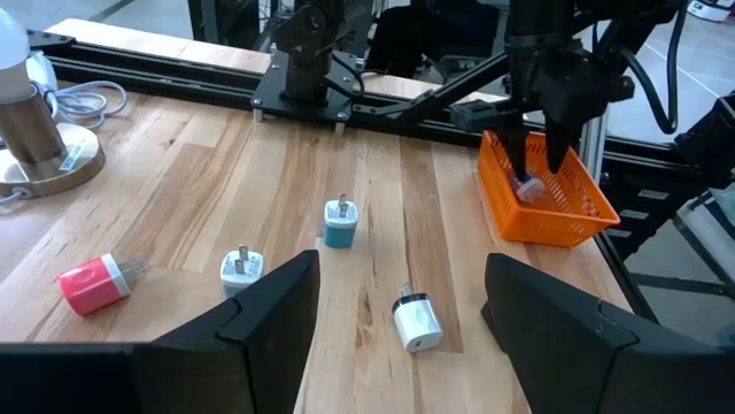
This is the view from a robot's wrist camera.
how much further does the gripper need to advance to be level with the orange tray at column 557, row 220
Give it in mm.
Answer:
246 mm forward.
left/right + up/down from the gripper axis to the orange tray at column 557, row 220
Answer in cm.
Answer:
It's 17.4 cm to the right and 7.9 cm down in the gripper's frame.
